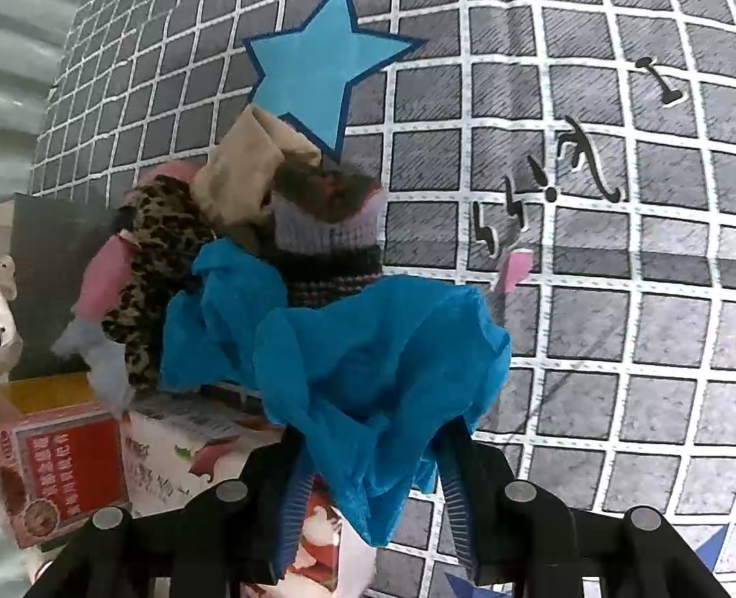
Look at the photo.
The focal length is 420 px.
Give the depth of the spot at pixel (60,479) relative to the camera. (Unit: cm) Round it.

About 21 cm

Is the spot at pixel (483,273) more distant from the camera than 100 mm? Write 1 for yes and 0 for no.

1

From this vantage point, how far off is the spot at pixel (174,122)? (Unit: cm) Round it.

About 37 cm

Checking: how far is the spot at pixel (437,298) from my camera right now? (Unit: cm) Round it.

About 11 cm

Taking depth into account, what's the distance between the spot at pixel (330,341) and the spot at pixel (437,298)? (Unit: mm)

About 30 mm

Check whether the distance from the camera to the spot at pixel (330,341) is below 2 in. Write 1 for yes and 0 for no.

0

